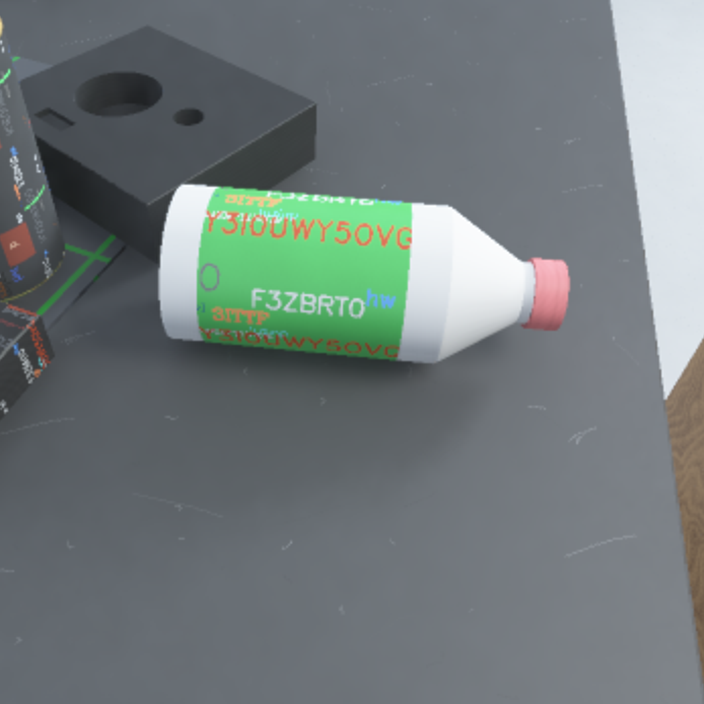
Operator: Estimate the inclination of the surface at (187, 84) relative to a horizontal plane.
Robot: 0 degrees
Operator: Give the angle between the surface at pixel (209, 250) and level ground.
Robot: 37 degrees
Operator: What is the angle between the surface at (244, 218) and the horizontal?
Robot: 10 degrees
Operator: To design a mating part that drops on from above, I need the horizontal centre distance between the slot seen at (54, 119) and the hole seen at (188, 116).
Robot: 7.1 centimetres
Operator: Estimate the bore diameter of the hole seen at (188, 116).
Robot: 1.7 centimetres
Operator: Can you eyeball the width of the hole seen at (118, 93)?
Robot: 4.9 centimetres
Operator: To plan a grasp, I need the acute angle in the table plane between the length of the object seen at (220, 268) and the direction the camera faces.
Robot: 90 degrees
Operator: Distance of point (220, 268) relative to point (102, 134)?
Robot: 13.9 centimetres
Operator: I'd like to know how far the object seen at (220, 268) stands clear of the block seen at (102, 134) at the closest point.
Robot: 1.6 centimetres
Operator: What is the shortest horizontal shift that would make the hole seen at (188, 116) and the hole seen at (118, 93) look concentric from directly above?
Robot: 4.7 centimetres
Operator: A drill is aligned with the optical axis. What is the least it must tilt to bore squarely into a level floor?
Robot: 41 degrees
